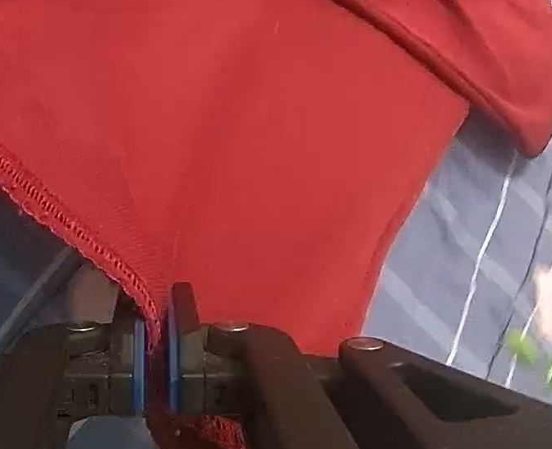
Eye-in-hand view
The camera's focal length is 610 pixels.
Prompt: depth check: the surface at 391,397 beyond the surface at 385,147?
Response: Nope.

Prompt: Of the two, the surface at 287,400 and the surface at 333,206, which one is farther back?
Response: The surface at 333,206.

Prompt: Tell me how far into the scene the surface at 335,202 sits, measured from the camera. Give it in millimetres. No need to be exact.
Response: About 299 mm.

